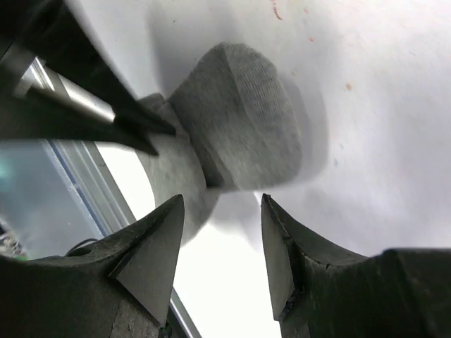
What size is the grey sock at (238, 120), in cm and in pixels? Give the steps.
Real span ≈ 8.0 cm
Edges: (207, 53), (269, 186)
Span in pixels = √((269 − 207)² + (186 − 53)²) = 147 px
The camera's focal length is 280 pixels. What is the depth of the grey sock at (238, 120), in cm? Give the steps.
Distance = focal length × real span / span in pixels = 280 × 8.0 / 147 = 15.2 cm
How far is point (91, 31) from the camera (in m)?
0.206
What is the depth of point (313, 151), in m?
0.151
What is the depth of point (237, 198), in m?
0.197
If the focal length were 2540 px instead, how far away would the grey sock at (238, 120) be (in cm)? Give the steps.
Distance = focal length × real span / span in pixels = 2540 × 8.0 / 147 = 138.2 cm
